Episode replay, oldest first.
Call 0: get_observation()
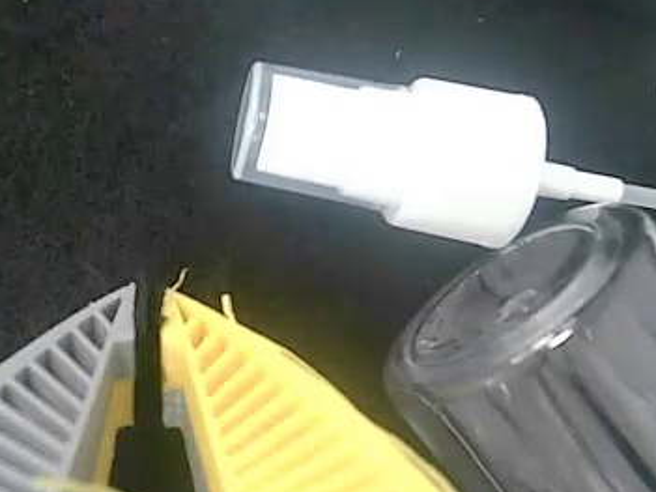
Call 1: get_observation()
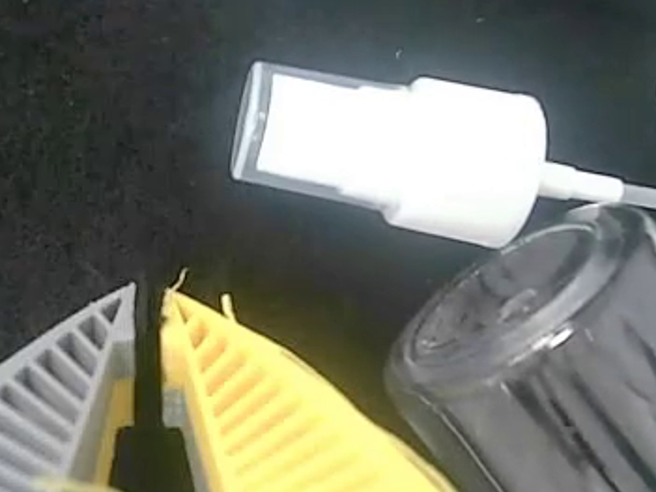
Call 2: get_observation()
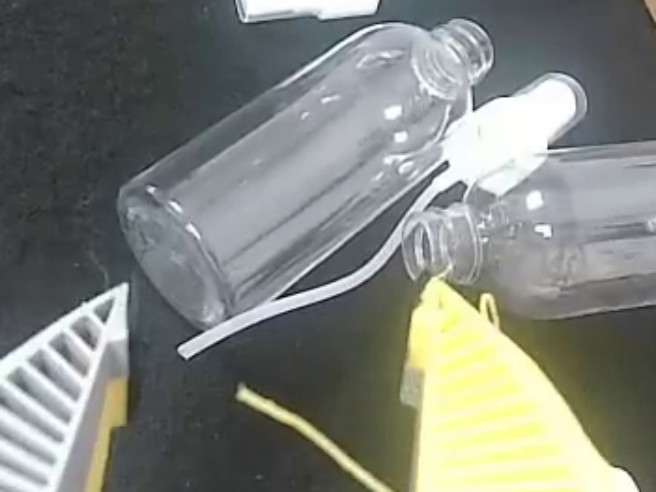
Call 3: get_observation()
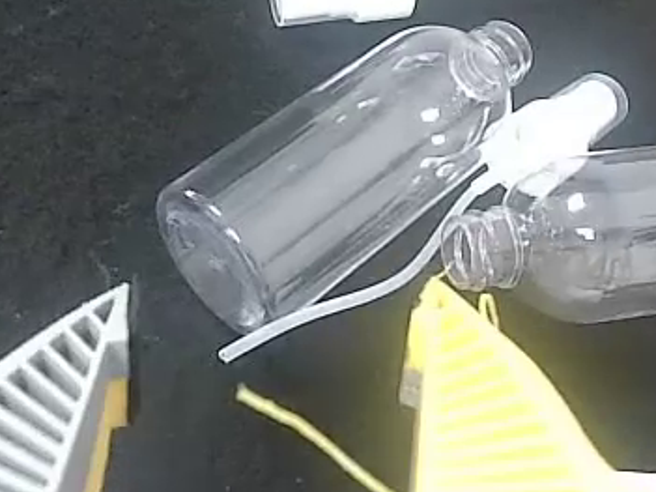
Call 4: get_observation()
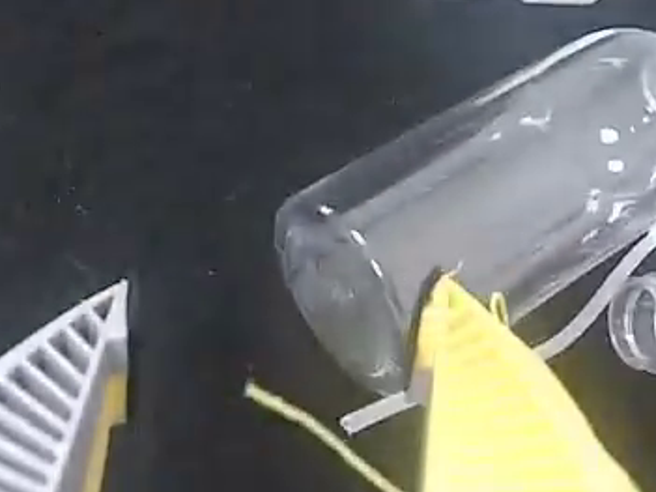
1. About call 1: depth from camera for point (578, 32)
14.1cm.
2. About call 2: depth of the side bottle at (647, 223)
20.8cm from the camera.
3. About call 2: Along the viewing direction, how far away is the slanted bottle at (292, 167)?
That's 19.3cm.
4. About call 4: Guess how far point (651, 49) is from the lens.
It's 18.3cm away.
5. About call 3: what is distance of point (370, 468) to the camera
Approximately 19.9cm.
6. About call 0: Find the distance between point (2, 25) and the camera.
Close to 12.3cm.
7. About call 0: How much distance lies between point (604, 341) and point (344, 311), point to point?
Just about 4.0cm.
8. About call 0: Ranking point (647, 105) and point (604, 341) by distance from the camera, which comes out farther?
Point (647, 105) is further.
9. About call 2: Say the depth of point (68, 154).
The depth is 22.1cm.
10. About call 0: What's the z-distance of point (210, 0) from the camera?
Its depth is about 12.9cm.
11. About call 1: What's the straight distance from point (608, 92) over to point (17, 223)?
Around 9.7cm.
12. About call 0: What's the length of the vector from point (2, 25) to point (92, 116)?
Approximately 1.9cm.
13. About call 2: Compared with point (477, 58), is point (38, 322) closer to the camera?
yes
